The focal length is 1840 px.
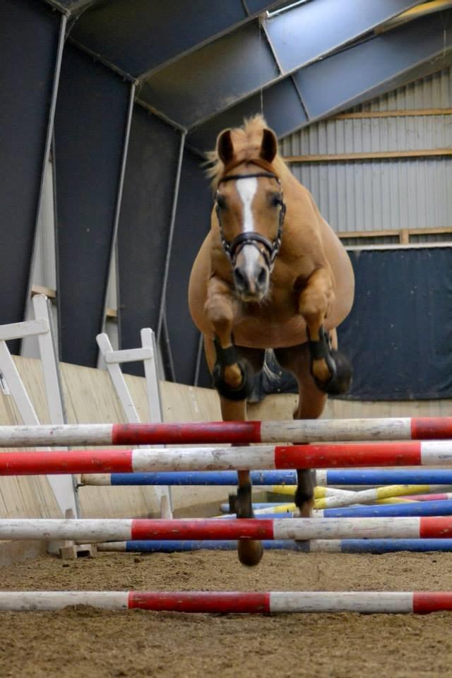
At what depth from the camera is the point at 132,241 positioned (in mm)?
23984

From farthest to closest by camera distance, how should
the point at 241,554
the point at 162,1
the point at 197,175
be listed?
the point at 197,175 → the point at 162,1 → the point at 241,554

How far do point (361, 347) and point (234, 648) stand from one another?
24.8m

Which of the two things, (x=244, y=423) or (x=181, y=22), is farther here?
(x=181, y=22)

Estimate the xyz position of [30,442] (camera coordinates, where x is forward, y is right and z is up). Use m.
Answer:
(7.55, -0.80, -0.42)

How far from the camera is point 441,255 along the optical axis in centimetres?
3155

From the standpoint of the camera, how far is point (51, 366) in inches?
516

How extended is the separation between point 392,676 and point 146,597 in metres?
2.30

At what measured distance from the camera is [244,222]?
23.5 feet

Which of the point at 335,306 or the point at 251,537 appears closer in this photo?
the point at 251,537

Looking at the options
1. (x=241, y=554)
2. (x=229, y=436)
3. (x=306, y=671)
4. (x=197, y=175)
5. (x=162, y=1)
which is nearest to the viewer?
(x=306, y=671)

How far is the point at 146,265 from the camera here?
24609 mm

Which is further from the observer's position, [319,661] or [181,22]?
[181,22]

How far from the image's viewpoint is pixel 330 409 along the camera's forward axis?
31.8 metres

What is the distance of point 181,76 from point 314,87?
7.12 m

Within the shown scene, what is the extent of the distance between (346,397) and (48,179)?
12.1 meters

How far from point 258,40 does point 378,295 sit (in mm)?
7380

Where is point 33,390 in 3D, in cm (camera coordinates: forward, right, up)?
(1480, -154, -42)

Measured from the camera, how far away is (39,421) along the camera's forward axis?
13375 millimetres

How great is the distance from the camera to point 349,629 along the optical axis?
741cm

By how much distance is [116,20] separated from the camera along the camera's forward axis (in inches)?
787

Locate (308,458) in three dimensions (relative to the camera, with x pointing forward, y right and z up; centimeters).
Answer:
(730, 33, -47)

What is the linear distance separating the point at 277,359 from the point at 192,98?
15.8 metres
